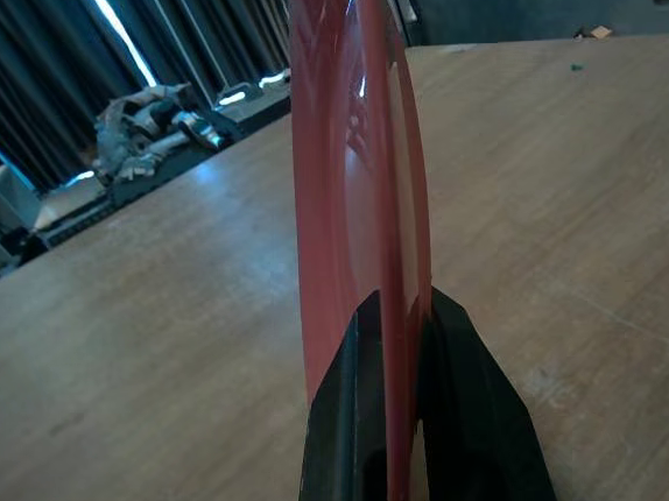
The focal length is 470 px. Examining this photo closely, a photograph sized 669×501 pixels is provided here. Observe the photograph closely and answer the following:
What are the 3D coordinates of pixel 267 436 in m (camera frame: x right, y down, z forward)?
(-0.031, 0.087, 0.223)

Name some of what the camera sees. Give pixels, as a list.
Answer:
- plate [354,189]

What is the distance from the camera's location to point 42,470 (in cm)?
26.9

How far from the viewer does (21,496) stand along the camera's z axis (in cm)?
25.8

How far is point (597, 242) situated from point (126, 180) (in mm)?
1652

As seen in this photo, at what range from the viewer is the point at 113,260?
48.6 cm

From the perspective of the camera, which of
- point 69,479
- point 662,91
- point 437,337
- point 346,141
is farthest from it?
point 662,91

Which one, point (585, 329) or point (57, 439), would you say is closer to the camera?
point (585, 329)

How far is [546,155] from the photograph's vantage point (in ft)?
1.049

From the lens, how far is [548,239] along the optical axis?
0.820 feet

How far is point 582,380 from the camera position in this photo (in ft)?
0.586

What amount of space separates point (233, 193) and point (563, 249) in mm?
352

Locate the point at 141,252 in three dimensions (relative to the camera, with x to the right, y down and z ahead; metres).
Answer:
(-0.191, 0.002, 0.474)

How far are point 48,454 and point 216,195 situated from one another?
11.98 inches

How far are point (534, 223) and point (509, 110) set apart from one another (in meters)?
0.177

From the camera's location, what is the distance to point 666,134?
28.3cm

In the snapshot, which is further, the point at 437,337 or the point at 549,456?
the point at 549,456

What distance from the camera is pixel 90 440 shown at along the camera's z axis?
272 millimetres
